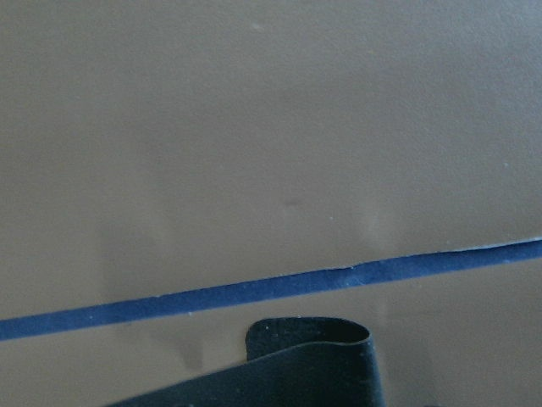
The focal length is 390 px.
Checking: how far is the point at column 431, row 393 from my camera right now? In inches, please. about 7.0 in
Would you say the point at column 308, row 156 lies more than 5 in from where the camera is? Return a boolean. true
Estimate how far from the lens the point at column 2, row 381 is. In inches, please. about 7.5 in
